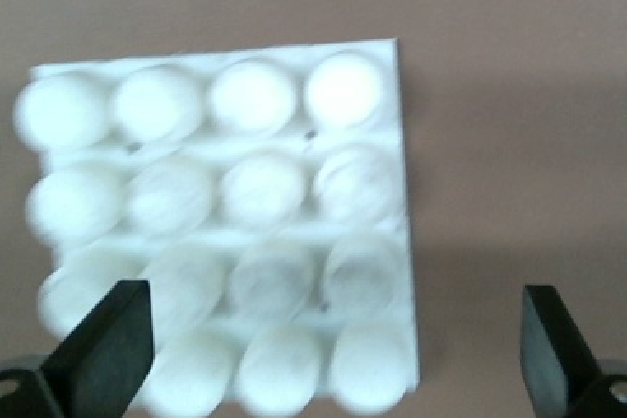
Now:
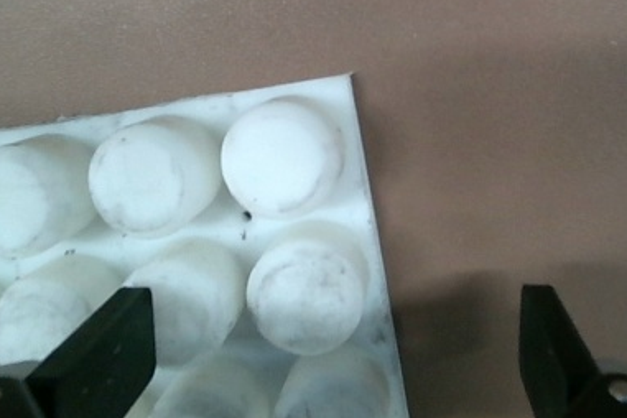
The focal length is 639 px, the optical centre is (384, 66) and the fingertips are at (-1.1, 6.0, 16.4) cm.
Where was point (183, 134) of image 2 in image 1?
[276, 70]
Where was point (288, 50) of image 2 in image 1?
[351, 18]
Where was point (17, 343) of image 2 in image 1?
[149, 206]
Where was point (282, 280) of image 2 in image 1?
[342, 175]
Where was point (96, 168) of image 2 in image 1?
[218, 87]
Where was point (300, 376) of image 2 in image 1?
[348, 243]
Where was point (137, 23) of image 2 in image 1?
out of view
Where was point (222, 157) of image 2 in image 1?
[307, 88]
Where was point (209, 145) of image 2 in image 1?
[292, 81]
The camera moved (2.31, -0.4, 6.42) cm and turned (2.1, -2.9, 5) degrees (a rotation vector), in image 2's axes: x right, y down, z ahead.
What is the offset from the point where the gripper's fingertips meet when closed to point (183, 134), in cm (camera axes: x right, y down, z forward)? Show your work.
Match in image 1: (276, 70)
Lens distortion: small
Corrected for the turn = (276, 70) rotated by (-2.1, 2.9, -5) degrees = (311, 101)
Shift in x = 311 − 183 = 128 px
Pixels from centre = 311 − 384 = -73 px
Depth = (focal length × move right − pixels from centre × move ahead) ÷ shift = (639 × 2.31 − (-73) × 6.42) ÷ 128 = (1476.09 − (-468.66)) ÷ 128 = 1944.75 ÷ 128 = 15.2 cm
Right of the camera = (x − centre x) × depth ÷ focal length = (183 − 384) × 15.2 ÷ 639 = -4.8 cm
Down from the camera = (y − centre y) × depth ÷ focal length = (134 − 66) × 15.2 ÷ 639 = 1.6 cm
From the fingertips = (right, down, depth) − fingertips = (-4.8, 1.6, 15.2) − (-1.1, 6.0, 16.4) = (-3.7, -4.4, -1.2) cm
Between the fingers? no
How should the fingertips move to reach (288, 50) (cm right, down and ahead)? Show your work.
Match in image 1: (351, 18)
Lens distortion: small
Corrected for the turn = (351, 18) rotated by (-2.1, 2.9, -5) degrees = (380, 43)
Shift in x = 380 − 288 = 92 px
Pixels from centre = 380 − 384 = -4 px
Depth = (focal length × move right − pixels from centre × move ahead) ÷ shift = (639 × 2.31 − (-4) × 6.42) ÷ 92 = (1476.09 − (-25.68)) ÷ 92 = 1501.77 ÷ 92 = 16.3 cm
Right of the camera = (x − centre x) × depth ÷ focal length = (288 − 384) × 16.3 ÷ 639 = -2.4 cm
Down from the camera = (y − centre y) × depth ÷ focal length = (50 − 66) × 16.3 ÷ 639 = -0.4 cm
From the fingertips = (right, down, depth) − fingertips = (-2.4, -0.4, 16.3) − (-1.1, 6.0, 16.4) = (-1.3, -6.4, -0.1) cm
Between the fingers? no
